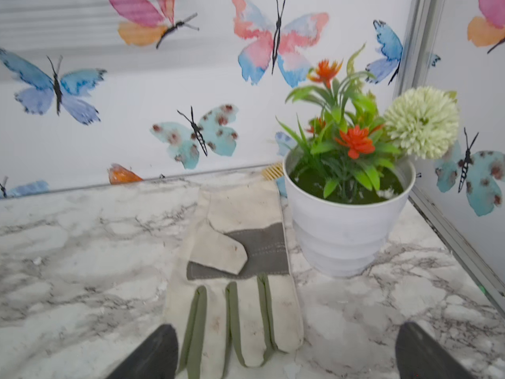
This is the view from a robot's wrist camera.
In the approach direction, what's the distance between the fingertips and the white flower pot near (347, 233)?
~14.5 cm.
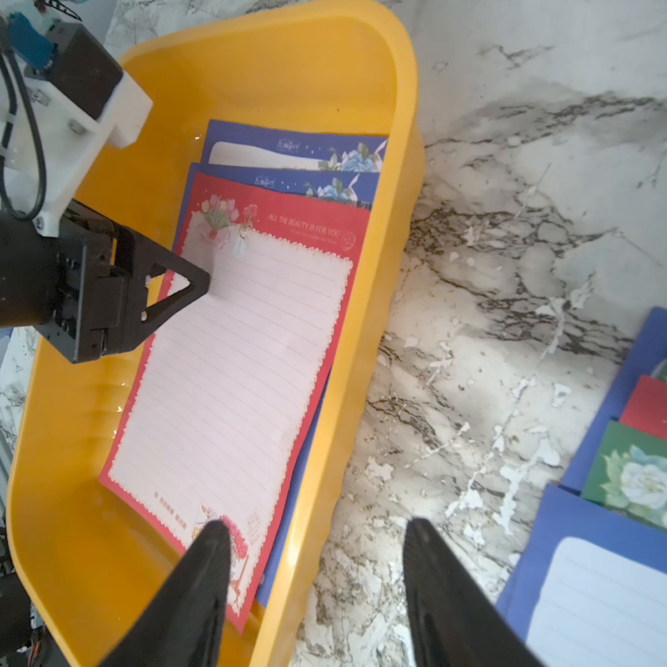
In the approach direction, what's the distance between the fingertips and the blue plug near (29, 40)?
~12.2 cm.
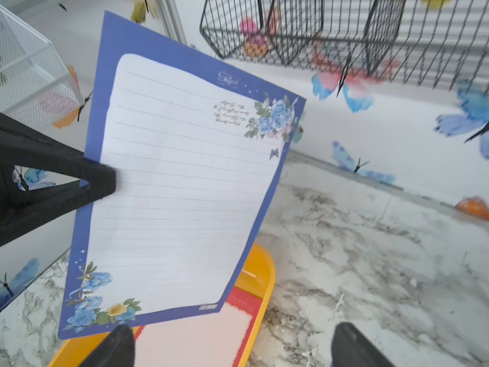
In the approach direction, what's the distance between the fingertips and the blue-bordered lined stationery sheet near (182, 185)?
~9.5 cm.
